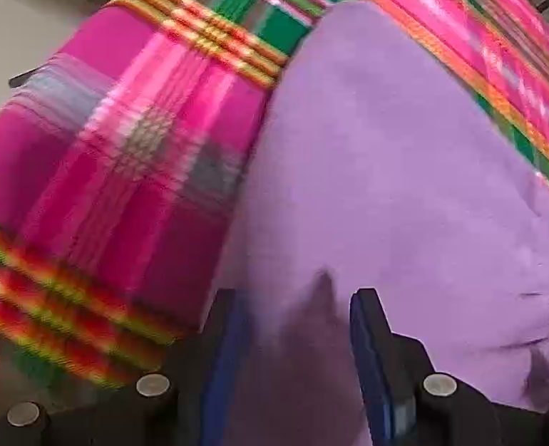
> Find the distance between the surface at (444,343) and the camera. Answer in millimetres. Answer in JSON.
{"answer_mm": 175}
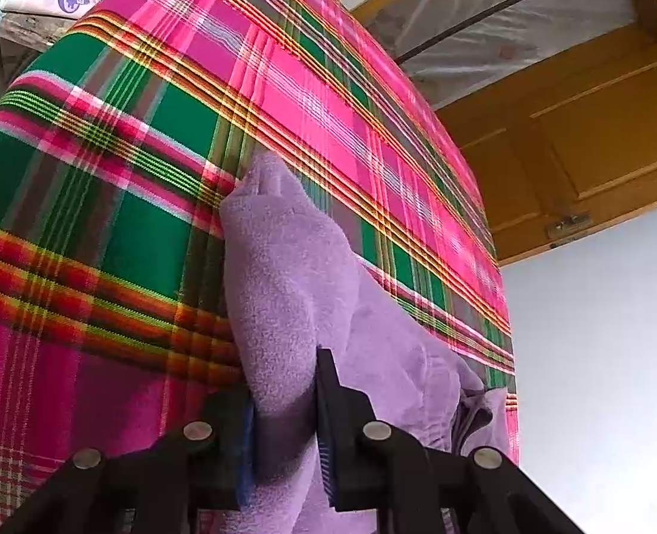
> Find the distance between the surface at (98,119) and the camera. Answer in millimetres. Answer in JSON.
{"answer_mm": 128}
